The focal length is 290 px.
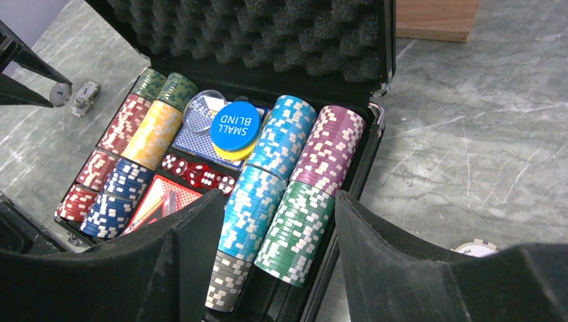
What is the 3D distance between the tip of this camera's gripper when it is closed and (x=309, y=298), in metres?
0.089

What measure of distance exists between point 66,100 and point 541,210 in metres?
0.552

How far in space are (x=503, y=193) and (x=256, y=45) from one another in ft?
0.749

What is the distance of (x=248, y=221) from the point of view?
220mm

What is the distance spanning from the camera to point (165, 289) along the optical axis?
0.079m

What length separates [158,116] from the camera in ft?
0.992

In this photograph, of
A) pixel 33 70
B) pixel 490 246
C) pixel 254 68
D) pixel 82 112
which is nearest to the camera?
pixel 490 246

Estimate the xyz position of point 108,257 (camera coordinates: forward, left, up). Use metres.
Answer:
(0.060, 0.038, -0.020)

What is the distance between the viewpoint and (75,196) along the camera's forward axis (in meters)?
0.293

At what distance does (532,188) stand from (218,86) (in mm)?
282

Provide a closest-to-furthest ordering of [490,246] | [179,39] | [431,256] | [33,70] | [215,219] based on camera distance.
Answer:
[431,256] → [215,219] → [490,246] → [179,39] → [33,70]

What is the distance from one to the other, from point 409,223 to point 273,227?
0.105 metres

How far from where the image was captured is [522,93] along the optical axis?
0.232 meters

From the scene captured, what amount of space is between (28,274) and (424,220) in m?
0.229

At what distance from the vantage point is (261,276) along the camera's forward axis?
8.96 inches

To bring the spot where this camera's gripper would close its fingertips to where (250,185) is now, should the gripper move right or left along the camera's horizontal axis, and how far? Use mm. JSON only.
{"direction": "left", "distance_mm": 25}

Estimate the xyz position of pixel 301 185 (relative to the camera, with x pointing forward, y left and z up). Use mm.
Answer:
(214, -9, -19)

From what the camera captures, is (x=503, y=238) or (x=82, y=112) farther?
(x=82, y=112)

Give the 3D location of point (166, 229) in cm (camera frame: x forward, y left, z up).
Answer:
(9.0, 3.8, -2.2)

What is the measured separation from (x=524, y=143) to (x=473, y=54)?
0.307 feet

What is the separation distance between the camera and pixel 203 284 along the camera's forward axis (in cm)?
11.4

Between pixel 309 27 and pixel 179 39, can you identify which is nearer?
pixel 309 27

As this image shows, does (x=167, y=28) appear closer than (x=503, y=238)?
No

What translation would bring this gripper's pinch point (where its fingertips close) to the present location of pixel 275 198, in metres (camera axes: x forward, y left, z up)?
(0.082, 0.005, -0.012)

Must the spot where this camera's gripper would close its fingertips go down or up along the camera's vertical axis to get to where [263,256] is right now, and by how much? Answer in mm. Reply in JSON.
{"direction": "down", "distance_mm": 49}

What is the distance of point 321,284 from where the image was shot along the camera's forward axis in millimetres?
199

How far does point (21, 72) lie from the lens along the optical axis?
0.541 m
